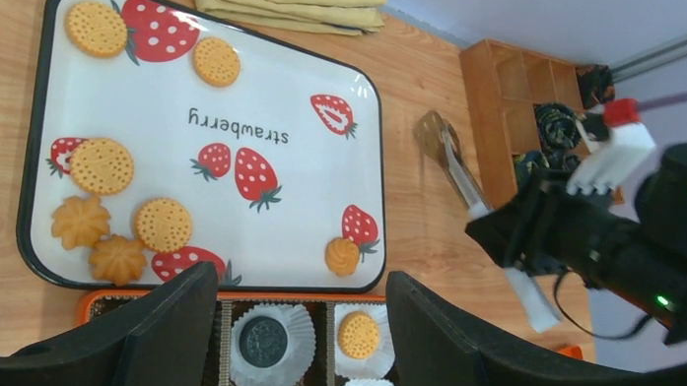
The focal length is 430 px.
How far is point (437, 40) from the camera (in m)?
0.629
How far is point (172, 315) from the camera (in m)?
0.102
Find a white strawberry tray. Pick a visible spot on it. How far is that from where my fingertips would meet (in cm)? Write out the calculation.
Where the fingertips would meet: pixel (297, 274), depth ≈ 14.9 cm
White strawberry tray: pixel (258, 150), depth ≈ 43.4 cm
Ahead = object depth - fingertip depth = 43.4 - 14.9 = 28.5 cm
Right of the fingertips ≈ -4.0 cm
Down from the fingertips ≈ -9.1 cm
Straight-line distance = sqrt(ahead^2 + right^2 + down^2) = sqrt(28.5^2 + (-4.0)^2 + (-9.1)^2) = 30.2 cm
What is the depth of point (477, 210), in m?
0.496
